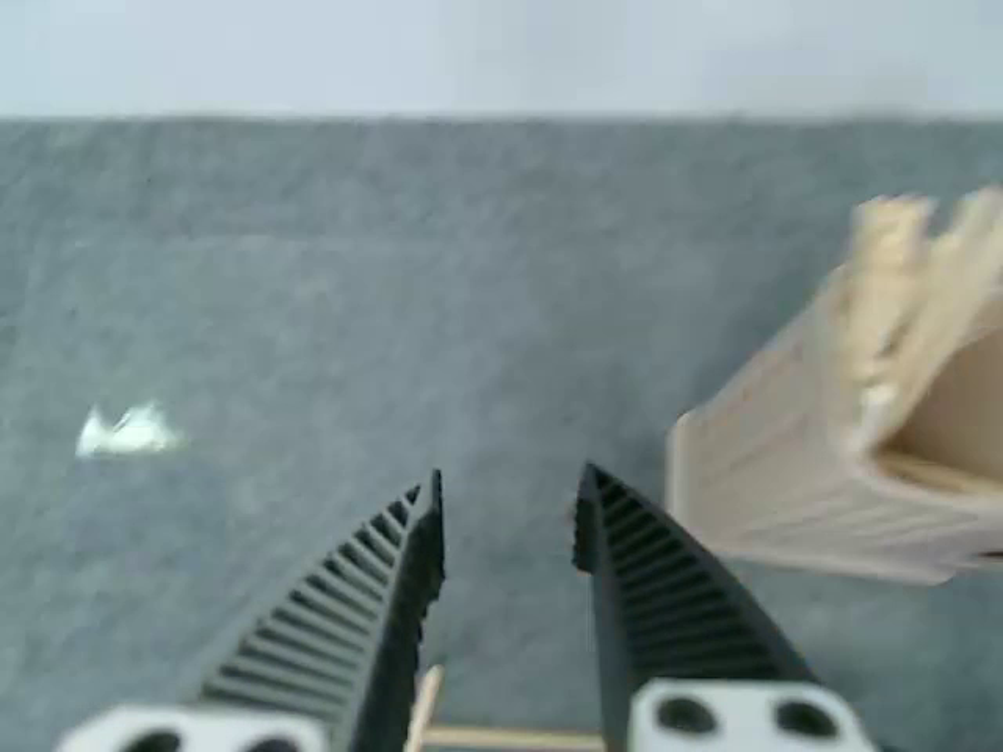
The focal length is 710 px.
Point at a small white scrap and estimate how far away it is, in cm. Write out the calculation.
Position in the image: (144, 431)
Opposite edges: (80, 433), (166, 426)
Apparent span = sqrt((166 - 80)**2 + (433 - 426)**2) = 86 px
Actual span ~ 3.9 cm
Depth = focal length * actual span / apparent span = 710 * 3.9 / 86 = 32.2 cm
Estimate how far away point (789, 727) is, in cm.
7.3
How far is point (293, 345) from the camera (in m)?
0.36
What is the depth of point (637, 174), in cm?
42.0
